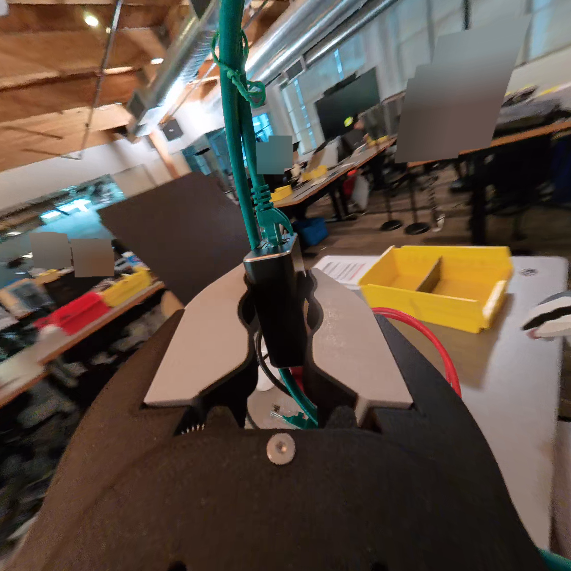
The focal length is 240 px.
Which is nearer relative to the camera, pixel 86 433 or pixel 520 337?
pixel 86 433

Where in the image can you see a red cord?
(432, 336)

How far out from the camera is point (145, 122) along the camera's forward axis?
180.73 inches

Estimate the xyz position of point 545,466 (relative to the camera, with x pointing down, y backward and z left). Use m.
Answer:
(0.248, -0.327, -0.355)

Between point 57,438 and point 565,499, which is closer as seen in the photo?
point 565,499

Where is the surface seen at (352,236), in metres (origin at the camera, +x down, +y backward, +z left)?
(-0.610, -3.003, -0.841)

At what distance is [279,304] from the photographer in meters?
0.109

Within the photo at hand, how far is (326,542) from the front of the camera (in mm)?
39

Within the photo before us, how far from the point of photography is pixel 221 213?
2.076 ft

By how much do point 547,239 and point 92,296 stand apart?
3220 millimetres

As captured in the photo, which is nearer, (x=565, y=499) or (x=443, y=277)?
(x=565, y=499)

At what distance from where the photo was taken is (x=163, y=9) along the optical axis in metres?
3.398

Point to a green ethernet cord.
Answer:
(235,123)

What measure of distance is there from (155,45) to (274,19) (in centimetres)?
248.6

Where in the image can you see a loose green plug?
(287, 415)

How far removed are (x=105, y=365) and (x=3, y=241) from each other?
5400mm

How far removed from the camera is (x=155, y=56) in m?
3.738

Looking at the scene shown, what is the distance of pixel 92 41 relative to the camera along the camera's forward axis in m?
3.193

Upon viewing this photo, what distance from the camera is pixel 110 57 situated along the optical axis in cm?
339.0

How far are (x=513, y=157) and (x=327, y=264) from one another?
1.750 metres

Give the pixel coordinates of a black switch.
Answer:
(275,309)
